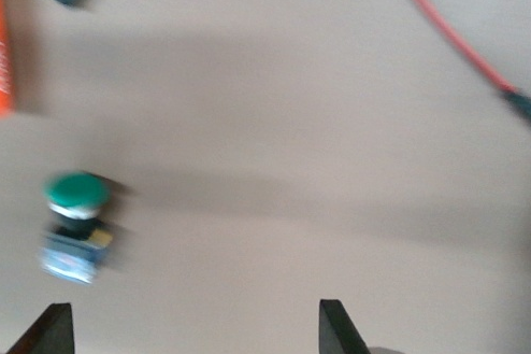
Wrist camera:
Query: Should the gripper go up or down in the frame to approach the green-capped button near (69, 190)?
Result: up
Query: Keeping the gripper fixed, which way in the image must the green-capped button near (69, 190) be moved to line up with it: left or right?
Result: right
Query: With a forward move of 7cm, do the fingertips end up short of where they'd be level with the green-capped button near (69, 190)?
Result: yes
